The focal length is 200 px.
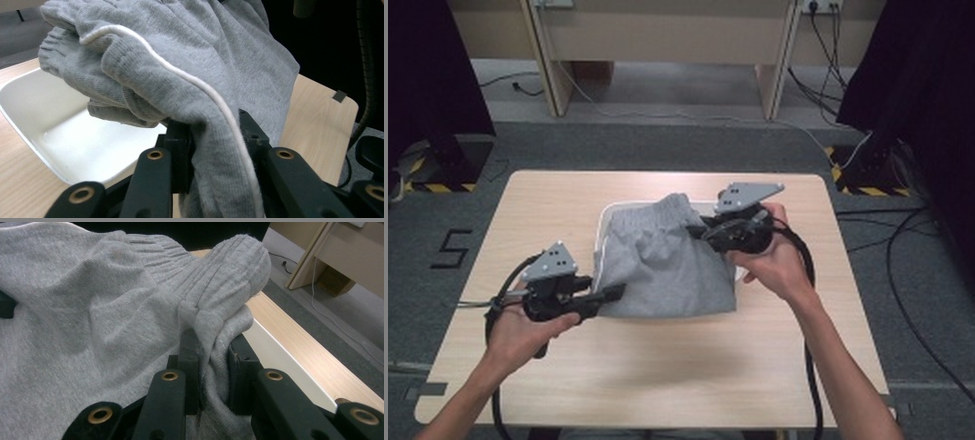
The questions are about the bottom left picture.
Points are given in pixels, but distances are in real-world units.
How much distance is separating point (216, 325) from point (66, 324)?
9.3 cm

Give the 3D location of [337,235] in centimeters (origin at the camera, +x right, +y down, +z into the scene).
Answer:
(96.2, -63.5, 130.9)

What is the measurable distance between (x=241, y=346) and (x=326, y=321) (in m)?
1.704

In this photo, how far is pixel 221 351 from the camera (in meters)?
0.088

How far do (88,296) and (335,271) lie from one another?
2.000 m

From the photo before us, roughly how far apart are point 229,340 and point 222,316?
0.47 inches

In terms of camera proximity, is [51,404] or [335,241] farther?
[335,241]

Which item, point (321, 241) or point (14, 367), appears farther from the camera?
point (321, 241)

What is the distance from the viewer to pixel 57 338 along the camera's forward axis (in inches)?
4.85

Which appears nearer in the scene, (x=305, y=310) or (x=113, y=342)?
(x=113, y=342)

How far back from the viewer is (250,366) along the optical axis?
76 millimetres

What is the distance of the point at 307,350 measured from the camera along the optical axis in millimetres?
409

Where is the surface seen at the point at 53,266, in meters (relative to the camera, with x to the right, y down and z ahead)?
(-0.085, -0.040, 0.120)

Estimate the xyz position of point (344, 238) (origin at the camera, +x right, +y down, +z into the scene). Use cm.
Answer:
(99.1, -59.9, 128.4)

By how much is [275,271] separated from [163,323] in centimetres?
196.4

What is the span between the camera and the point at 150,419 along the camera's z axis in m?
0.050

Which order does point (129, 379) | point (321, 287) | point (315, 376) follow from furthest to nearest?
point (321, 287), point (315, 376), point (129, 379)

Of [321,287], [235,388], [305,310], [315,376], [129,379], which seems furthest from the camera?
[321,287]

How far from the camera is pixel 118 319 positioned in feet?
0.375

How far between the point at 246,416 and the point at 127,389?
0.058m

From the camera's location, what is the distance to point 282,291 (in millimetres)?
1635

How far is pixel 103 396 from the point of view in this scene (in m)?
0.104

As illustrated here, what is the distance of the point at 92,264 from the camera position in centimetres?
11.7
